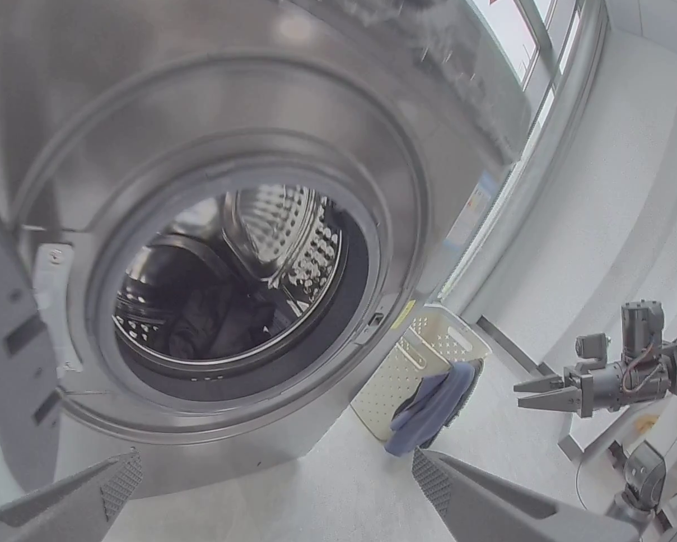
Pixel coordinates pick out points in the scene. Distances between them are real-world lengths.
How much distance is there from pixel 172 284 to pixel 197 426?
27.8 centimetres

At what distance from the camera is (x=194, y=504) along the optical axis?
1.356 feet

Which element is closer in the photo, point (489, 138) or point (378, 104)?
point (378, 104)

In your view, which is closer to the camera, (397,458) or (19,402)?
(19,402)

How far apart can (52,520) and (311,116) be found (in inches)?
9.78

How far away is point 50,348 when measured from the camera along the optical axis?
12.9 centimetres

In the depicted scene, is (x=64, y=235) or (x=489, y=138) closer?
(x=64, y=235)

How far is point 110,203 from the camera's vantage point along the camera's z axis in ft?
0.492

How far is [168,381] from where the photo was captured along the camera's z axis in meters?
0.306

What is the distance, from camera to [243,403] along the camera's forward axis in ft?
1.174

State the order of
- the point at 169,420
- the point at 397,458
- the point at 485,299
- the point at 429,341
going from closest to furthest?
the point at 169,420, the point at 397,458, the point at 429,341, the point at 485,299

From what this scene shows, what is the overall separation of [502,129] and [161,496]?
807mm

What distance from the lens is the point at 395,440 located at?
710 mm

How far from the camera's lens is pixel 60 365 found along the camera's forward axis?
16.9 centimetres

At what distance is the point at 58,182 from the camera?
0.121 metres

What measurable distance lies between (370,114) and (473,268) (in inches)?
82.27

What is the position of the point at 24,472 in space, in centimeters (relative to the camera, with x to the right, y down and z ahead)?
(-22.0, 14.4, 9.8)

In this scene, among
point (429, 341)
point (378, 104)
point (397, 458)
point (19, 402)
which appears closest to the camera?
point (19, 402)

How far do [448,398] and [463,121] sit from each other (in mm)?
642

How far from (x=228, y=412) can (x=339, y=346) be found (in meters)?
0.184

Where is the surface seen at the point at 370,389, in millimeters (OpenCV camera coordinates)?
(106, 348, 835)

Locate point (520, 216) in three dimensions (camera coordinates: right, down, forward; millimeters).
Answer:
(1281, -396, 1940)

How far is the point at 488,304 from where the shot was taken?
2.296 meters
